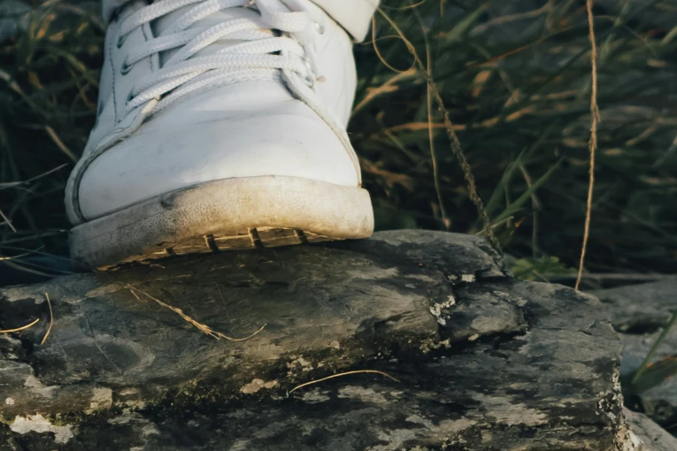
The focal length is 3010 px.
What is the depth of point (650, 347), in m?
1.057
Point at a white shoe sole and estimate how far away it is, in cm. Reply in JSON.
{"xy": [224, 220], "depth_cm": 95.6}
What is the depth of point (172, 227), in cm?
95.9
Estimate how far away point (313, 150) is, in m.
0.977
